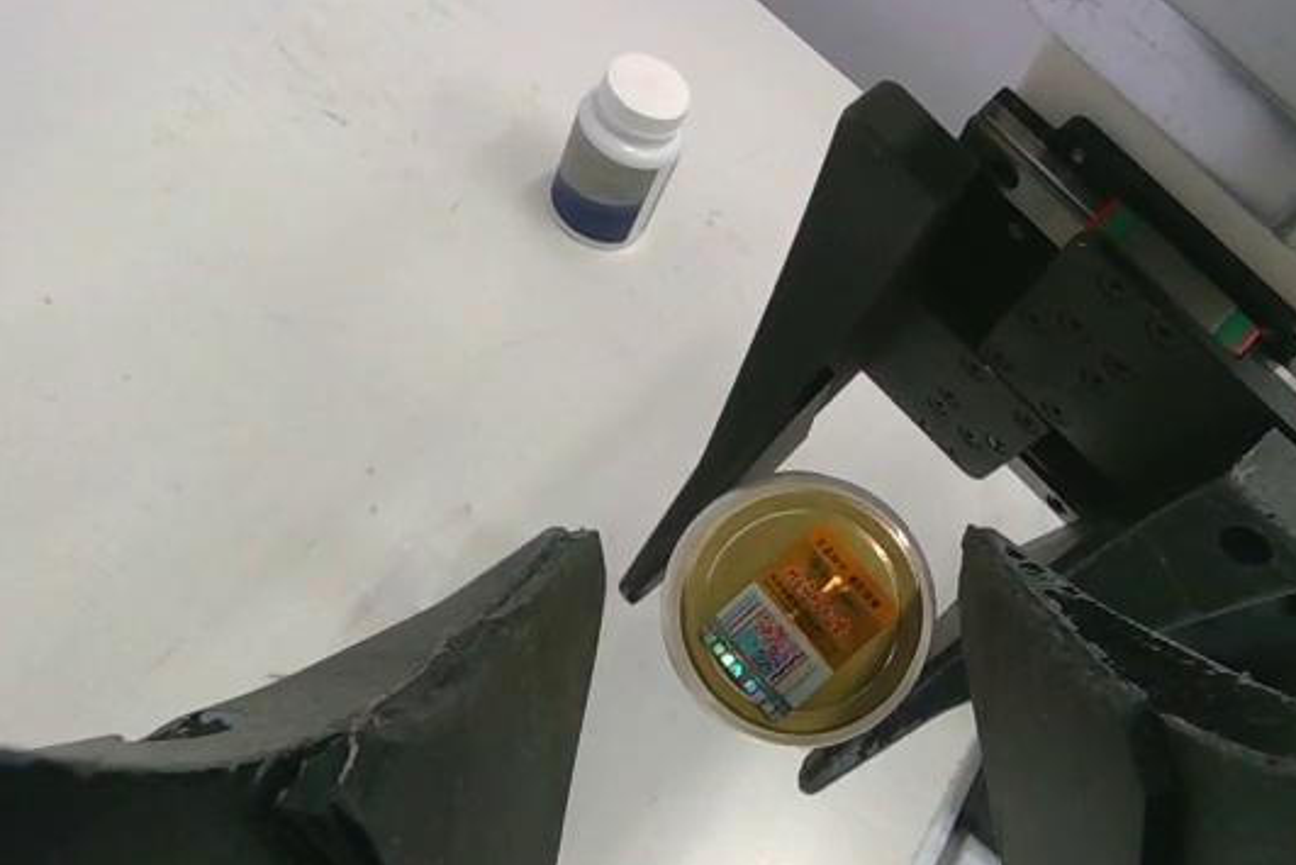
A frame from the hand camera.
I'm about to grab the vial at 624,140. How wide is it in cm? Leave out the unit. 4.8
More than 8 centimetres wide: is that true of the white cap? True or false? False.
